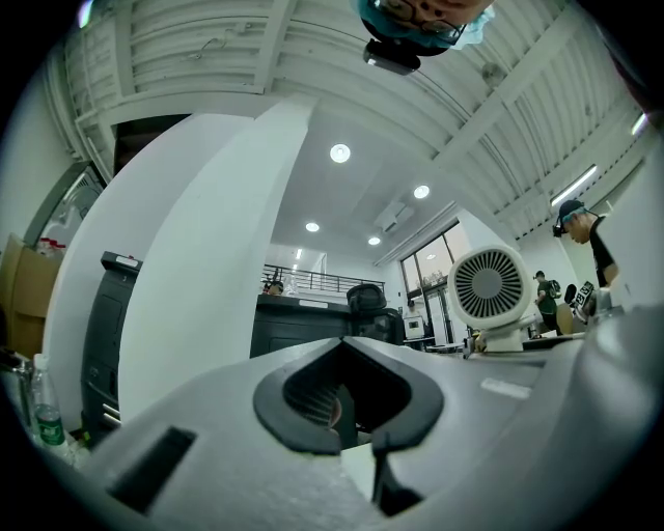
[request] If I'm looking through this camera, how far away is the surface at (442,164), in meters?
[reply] 1.38 meters.
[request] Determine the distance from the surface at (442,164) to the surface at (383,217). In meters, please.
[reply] 4.16 meters.
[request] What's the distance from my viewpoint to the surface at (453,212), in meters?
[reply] 4.45 meters.
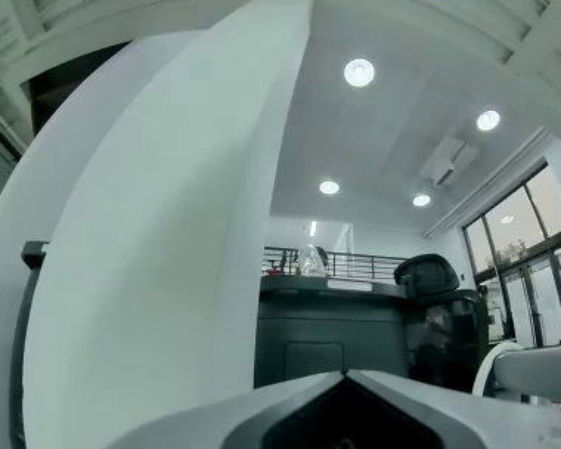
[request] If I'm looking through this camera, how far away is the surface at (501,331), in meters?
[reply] 1.77 meters.
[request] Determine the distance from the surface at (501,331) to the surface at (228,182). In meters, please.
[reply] 3.54 meters.
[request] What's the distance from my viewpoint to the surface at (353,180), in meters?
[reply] 5.56 meters.
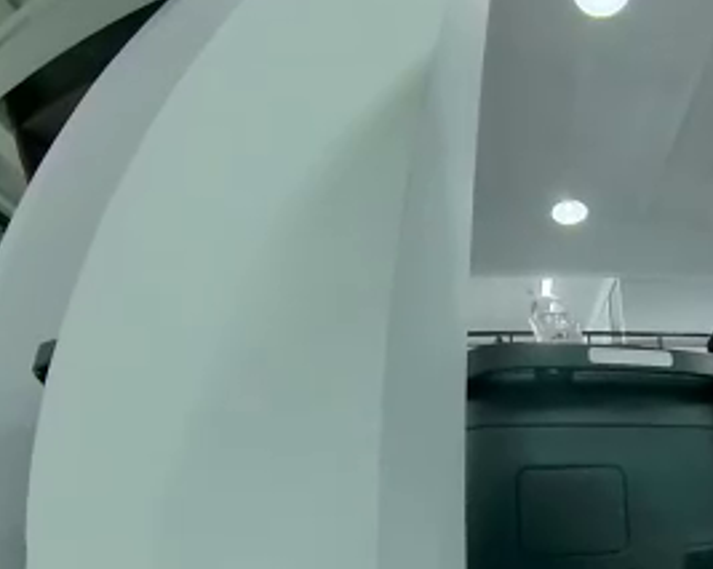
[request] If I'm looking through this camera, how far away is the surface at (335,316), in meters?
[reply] 0.17 meters.
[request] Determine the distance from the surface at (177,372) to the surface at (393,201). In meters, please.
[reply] 0.12 meters.
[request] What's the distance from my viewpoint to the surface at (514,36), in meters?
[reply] 3.91 meters.
